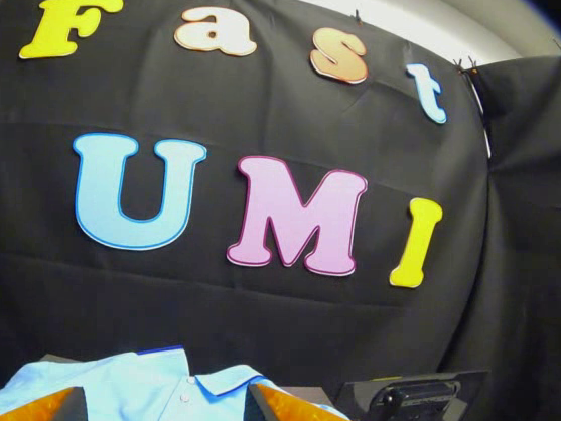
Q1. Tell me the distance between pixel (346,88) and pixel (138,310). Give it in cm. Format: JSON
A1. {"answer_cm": 98.8}

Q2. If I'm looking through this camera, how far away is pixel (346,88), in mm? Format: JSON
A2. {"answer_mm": 1008}

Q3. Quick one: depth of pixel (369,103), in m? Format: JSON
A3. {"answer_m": 1.032}

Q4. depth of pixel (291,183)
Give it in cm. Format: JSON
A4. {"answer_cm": 89.7}

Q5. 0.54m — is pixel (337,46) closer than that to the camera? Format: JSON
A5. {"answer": false}

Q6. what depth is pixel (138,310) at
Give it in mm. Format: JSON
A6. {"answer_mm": 727}

